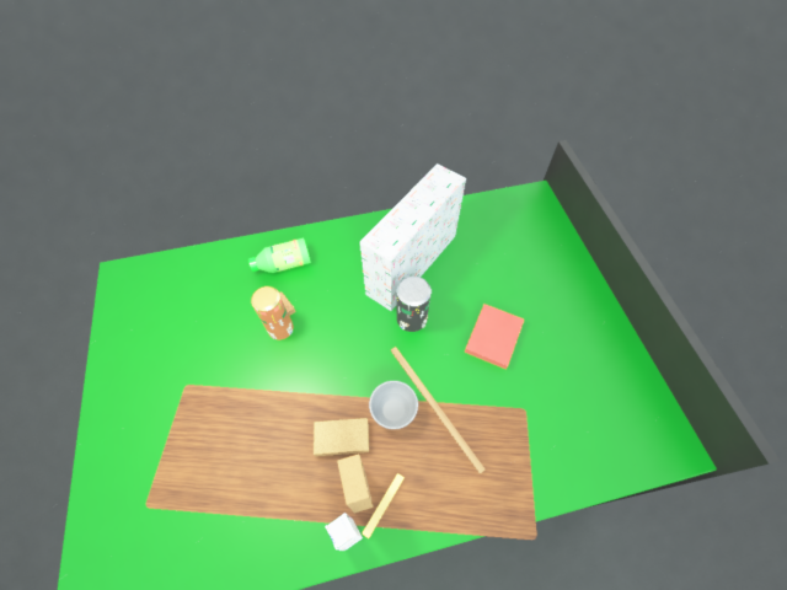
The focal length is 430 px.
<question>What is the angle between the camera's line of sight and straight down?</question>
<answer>31°.</answer>
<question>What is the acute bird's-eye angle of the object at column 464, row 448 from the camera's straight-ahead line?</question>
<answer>34°.</answer>
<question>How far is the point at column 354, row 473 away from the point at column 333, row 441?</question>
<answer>16 centimeters.</answer>
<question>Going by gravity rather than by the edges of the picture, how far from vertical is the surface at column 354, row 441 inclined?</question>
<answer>90°.</answer>
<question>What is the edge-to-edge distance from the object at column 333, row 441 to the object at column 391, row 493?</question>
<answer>6 centimeters.</answer>
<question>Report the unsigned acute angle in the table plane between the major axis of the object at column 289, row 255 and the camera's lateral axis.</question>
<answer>19°.</answer>
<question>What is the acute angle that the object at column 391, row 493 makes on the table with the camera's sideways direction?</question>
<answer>57°.</answer>
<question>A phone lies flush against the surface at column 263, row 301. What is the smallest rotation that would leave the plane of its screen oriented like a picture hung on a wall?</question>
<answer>87°.</answer>
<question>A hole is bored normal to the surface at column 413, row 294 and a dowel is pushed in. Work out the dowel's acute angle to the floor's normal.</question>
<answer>0°.</answer>
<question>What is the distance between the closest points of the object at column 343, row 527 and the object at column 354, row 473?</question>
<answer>1 centimeter.</answer>
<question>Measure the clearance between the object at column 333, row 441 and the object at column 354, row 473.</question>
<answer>3 centimeters.</answer>
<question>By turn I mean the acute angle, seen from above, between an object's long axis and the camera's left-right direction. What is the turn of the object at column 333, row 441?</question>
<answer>4°.</answer>
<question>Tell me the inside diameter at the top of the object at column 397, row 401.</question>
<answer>8 centimeters.</answer>
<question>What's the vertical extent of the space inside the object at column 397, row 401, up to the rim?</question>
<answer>4 centimeters.</answer>
